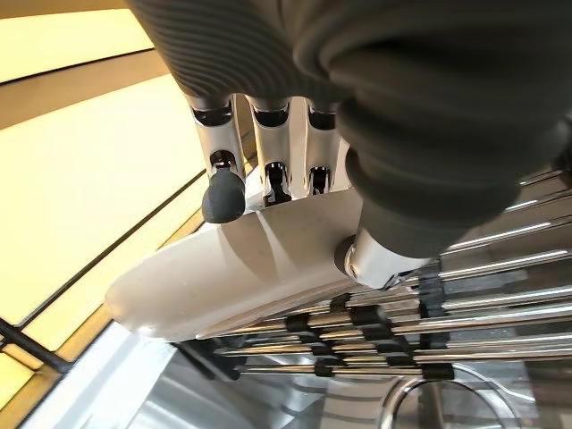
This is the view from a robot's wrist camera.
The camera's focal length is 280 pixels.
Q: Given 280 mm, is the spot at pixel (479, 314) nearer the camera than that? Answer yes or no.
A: Yes.
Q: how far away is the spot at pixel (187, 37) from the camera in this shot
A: 7.0 cm.
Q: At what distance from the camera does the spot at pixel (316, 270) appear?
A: 12.6 cm.
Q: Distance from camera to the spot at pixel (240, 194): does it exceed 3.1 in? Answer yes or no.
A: Yes.
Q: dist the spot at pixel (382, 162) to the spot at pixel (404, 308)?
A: 18.4 cm.
